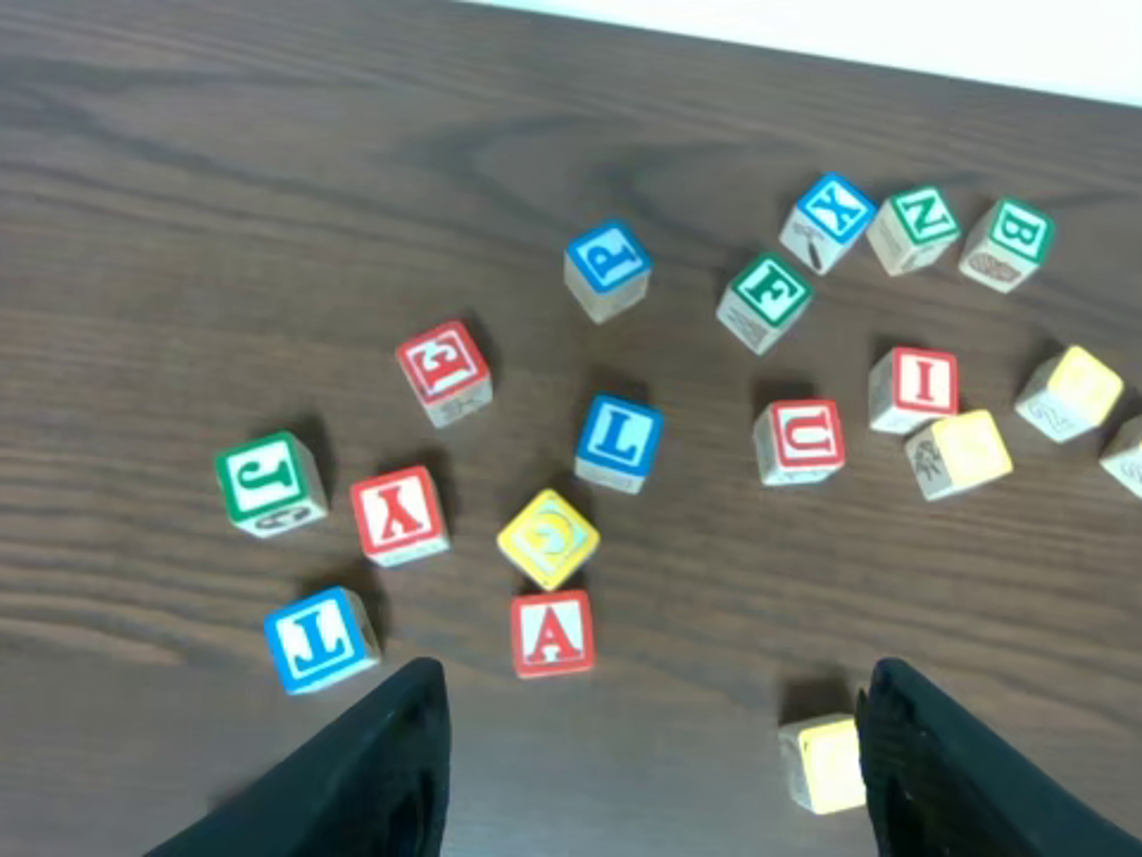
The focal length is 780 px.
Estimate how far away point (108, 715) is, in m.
0.29
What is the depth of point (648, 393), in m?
0.36
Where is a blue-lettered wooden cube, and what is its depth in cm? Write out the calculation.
Pixel: (622, 436)
Edge pixels: (584, 433), (654, 456)
Span in pixels = sqrt((654 - 584)^2 + (456 - 433)^2) = 74 px
Actual span ≈ 3.1 cm
Distance = focal length * actual span / span in pixels = 780 * 3.1 / 74 = 32.7 cm
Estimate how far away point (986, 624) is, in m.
0.35
